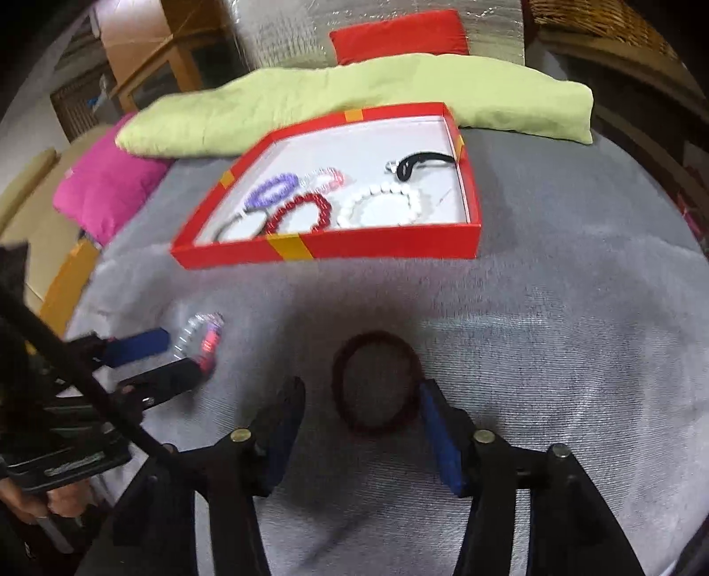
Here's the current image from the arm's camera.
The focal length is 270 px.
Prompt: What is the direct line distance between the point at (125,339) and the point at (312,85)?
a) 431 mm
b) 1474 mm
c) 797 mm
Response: a) 431 mm

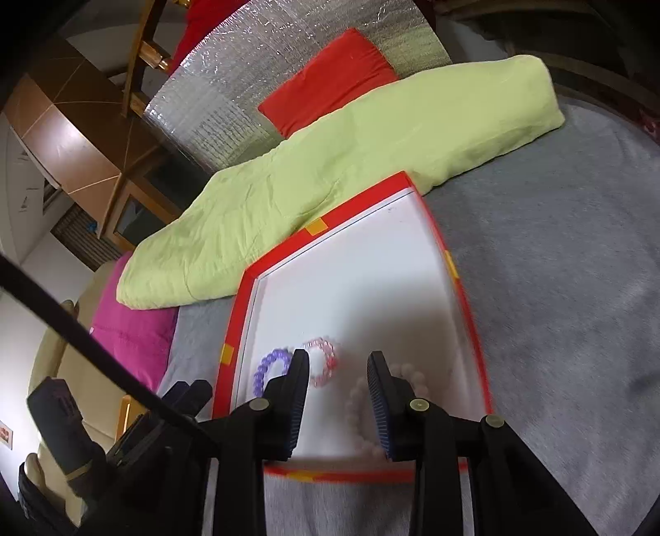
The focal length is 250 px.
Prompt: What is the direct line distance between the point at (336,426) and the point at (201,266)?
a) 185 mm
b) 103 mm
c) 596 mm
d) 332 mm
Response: d) 332 mm

